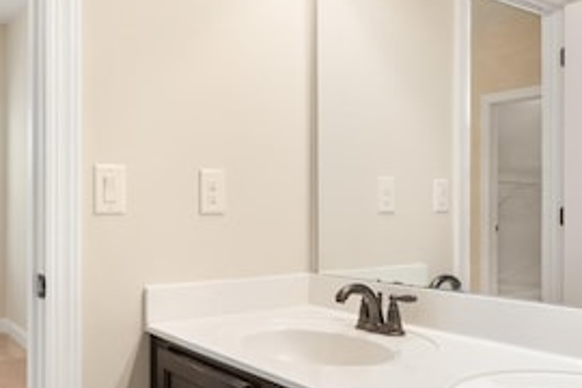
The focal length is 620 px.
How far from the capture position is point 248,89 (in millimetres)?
1834

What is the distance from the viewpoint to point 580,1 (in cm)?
133

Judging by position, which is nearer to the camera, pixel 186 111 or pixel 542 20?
pixel 542 20

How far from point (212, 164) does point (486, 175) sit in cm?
74

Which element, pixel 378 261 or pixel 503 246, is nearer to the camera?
pixel 503 246

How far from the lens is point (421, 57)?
1.76 metres

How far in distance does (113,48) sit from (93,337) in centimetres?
73

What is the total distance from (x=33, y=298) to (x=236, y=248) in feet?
1.83

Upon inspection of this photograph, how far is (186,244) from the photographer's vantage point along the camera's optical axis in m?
1.70

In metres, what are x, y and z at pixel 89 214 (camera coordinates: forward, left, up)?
(1.54, 0.50, -0.05)

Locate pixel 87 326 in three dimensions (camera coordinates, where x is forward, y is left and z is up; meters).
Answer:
(1.52, 0.50, -0.33)

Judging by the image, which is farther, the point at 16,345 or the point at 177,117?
the point at 16,345

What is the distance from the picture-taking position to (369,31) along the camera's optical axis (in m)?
1.90

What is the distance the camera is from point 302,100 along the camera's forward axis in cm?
195

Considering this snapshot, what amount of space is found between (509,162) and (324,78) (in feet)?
2.27

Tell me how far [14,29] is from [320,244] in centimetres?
420

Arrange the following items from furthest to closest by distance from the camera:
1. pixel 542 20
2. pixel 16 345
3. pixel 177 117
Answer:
pixel 16 345 → pixel 177 117 → pixel 542 20

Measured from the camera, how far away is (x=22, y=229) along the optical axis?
4.84 m

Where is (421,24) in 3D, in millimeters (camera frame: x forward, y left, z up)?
(1765, -365, 469)

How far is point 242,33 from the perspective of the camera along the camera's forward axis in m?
1.82

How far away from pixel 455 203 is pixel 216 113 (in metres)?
0.70

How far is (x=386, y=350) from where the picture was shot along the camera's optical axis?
144cm

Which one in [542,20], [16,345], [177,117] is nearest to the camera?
[542,20]
